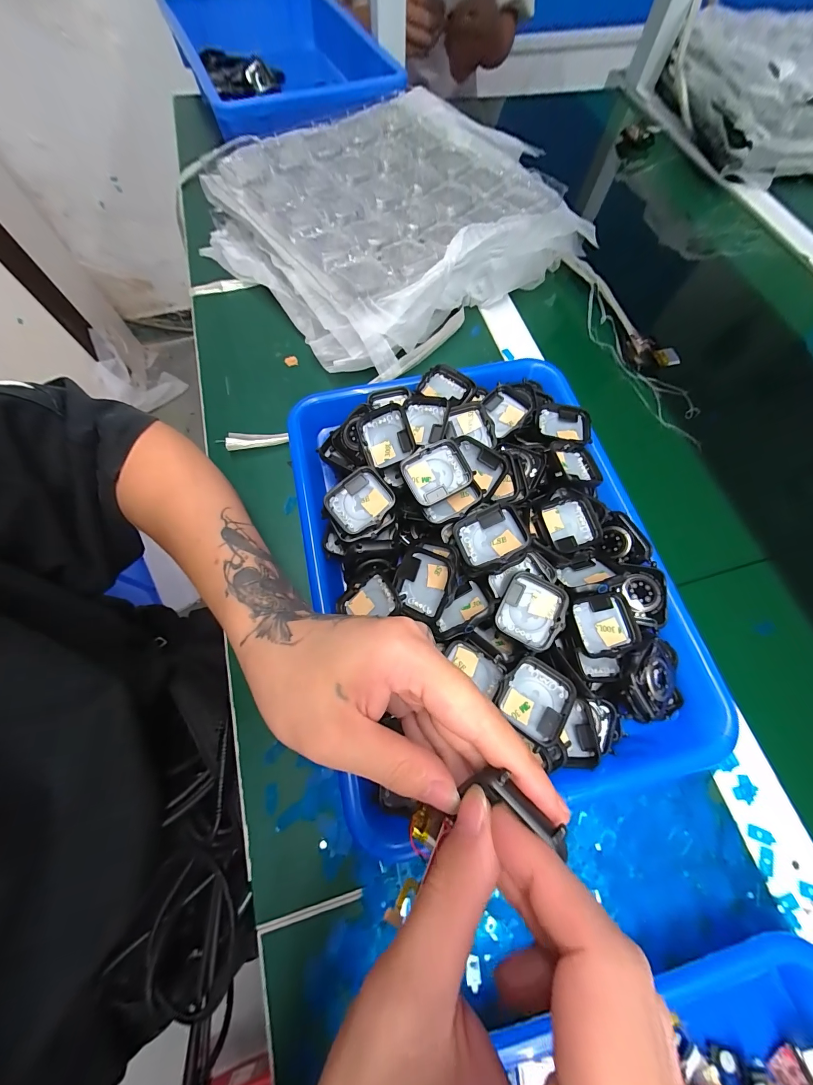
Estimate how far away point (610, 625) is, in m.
0.218
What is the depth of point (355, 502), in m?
0.233
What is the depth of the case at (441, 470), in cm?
23.7
